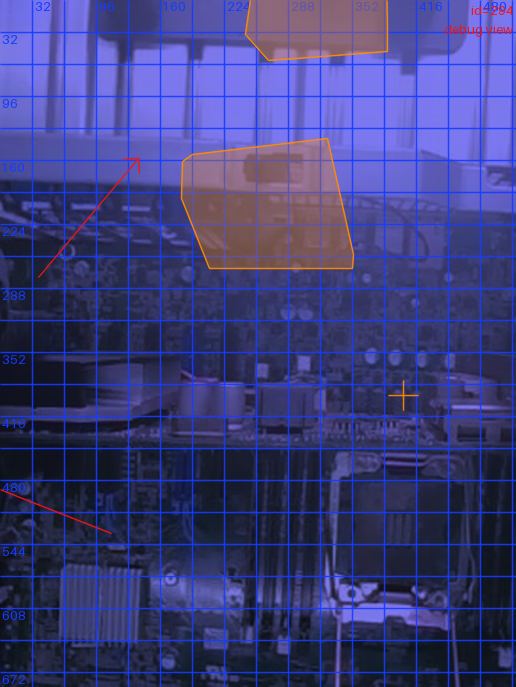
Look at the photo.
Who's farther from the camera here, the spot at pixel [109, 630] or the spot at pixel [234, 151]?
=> Comparing the spot at pixel [109, 630] with the spot at pixel [234, 151], the object at greater depth is the spot at pixel [109, 630].
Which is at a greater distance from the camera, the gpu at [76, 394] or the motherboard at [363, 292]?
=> Between the motherboard at [363, 292] and the gpu at [76, 394], the one that lies farther from the camera is the motherboard.
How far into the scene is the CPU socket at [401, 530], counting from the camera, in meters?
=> From the lens, the CPU socket at [401, 530] is about 0.394 metres away.
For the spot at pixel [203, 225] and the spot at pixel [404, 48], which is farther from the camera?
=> Between the spot at pixel [203, 225] and the spot at pixel [404, 48], the one lying at greater depth is the spot at pixel [404, 48].
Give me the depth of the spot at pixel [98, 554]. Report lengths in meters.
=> The distance between the lens and the spot at pixel [98, 554] is 0.408 metres.
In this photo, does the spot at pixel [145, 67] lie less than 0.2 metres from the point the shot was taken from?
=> No.
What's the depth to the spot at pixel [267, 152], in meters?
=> The distance between the lens and the spot at pixel [267, 152] is 0.252 metres.
